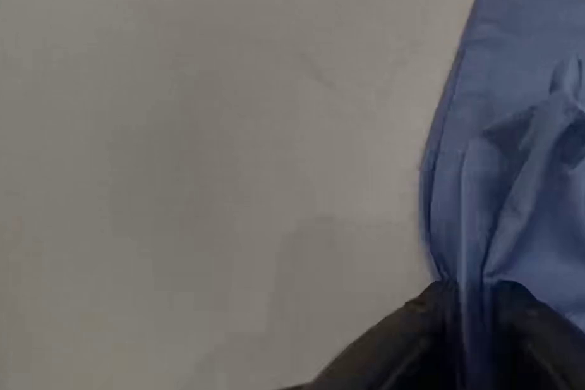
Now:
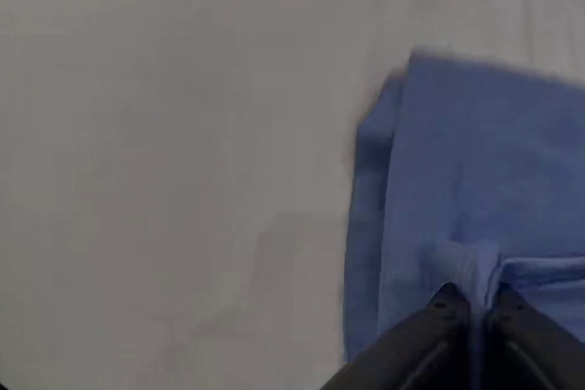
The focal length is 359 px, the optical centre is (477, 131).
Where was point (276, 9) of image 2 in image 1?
[188, 320]
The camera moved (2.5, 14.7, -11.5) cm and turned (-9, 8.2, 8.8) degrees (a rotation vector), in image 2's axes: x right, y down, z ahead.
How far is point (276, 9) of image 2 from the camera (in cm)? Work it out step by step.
In image 1: (188, 320)
Lens distortion: too large to triangulate
Estimated depth ~ 19.9 cm
